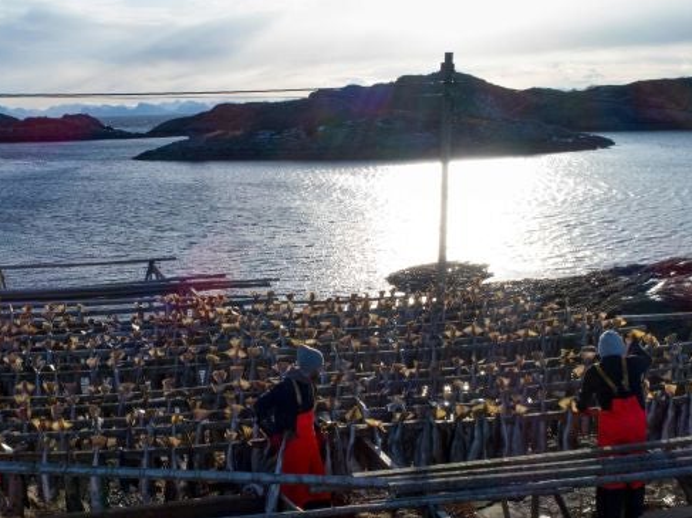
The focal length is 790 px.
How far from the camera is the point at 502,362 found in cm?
1406

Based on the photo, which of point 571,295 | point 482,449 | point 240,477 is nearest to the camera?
point 240,477

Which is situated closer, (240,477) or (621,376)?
(240,477)

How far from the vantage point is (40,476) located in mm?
9059

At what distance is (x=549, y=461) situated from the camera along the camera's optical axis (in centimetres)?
821

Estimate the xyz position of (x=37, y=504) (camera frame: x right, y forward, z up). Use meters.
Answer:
(-4.06, 9.93, -3.25)

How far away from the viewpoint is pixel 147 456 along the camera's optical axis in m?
9.59

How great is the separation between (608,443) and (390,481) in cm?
305

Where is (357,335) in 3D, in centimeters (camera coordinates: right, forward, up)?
(19, 1531, -148)

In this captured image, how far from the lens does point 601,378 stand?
872cm

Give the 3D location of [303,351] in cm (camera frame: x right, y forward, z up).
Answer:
(-48, 857, -101)

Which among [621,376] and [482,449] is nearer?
[621,376]

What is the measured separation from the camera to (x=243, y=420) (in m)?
10.5

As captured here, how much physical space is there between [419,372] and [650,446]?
16.4 ft

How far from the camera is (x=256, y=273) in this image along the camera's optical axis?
144 feet

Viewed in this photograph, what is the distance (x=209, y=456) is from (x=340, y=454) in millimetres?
1690

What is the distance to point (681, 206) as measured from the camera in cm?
7137

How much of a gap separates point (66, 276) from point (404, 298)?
95.3ft

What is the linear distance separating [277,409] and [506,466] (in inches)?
93.8

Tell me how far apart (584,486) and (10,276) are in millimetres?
39972

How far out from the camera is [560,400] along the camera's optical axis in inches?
448

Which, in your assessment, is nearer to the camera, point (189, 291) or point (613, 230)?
point (189, 291)

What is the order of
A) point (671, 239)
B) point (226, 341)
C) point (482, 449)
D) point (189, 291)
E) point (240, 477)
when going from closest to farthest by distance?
point (240, 477) → point (482, 449) → point (226, 341) → point (189, 291) → point (671, 239)
